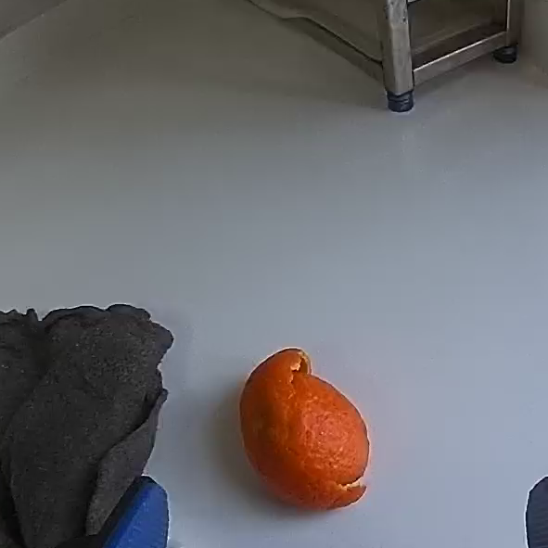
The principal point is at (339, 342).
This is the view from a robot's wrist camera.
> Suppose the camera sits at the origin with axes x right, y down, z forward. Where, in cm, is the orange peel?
(-1.1, 2.1, 15.3)
